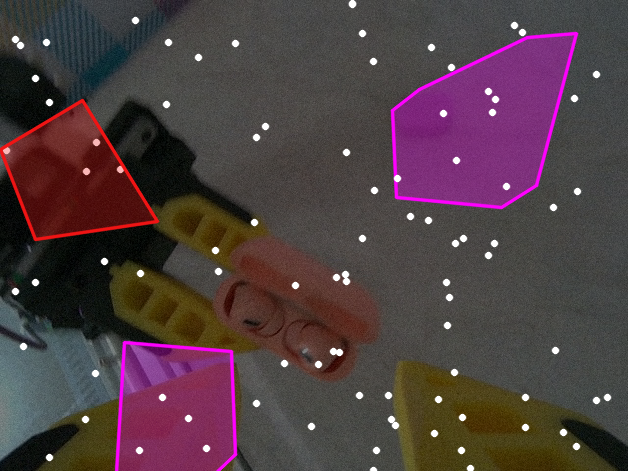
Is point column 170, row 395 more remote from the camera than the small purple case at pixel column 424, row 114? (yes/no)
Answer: no
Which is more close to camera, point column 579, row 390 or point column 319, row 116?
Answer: point column 579, row 390
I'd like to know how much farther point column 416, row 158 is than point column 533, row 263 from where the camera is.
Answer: about 2.4in
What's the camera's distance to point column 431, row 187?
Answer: about 15.5in
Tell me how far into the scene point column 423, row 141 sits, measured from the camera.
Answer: about 16.2in
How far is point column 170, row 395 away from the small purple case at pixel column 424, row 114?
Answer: about 15.1in
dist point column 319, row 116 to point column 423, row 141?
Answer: about 5.0in
